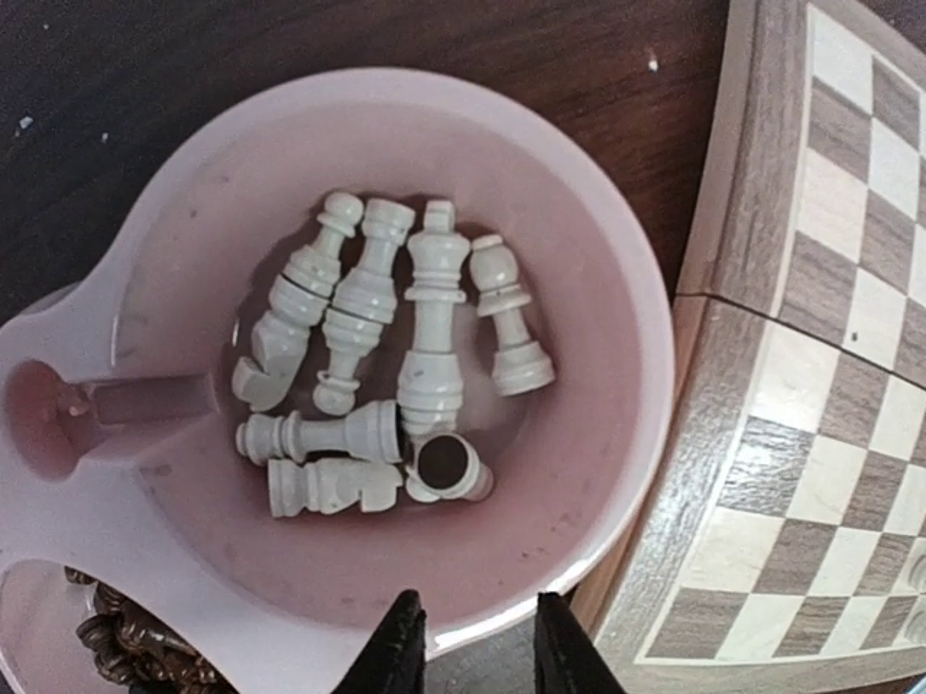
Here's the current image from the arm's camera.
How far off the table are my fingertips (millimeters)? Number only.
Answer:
62
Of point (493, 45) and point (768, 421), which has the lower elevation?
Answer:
point (493, 45)
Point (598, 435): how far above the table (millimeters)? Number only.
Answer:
39
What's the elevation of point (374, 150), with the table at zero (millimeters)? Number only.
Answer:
37
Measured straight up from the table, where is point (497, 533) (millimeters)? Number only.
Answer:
30
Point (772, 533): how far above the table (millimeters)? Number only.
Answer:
25
